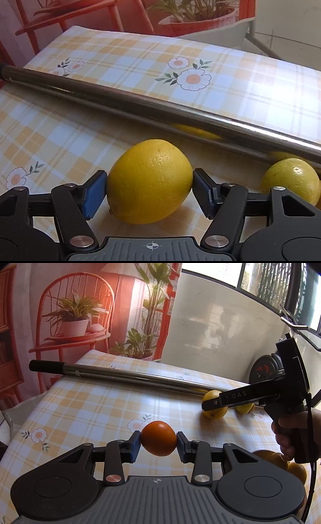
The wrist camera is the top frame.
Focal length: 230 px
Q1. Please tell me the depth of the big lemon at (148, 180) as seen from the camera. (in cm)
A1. 12.0

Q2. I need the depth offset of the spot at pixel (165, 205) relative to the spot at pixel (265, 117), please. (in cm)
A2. -8.8

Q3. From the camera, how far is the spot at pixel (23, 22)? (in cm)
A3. 62.2

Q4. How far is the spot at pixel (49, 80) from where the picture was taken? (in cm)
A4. 27.2

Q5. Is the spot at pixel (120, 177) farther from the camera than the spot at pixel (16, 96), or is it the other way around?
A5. spot at pixel (16, 96)

